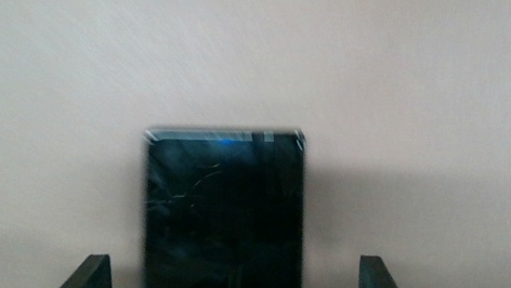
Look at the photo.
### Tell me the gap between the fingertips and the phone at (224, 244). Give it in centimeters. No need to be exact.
2

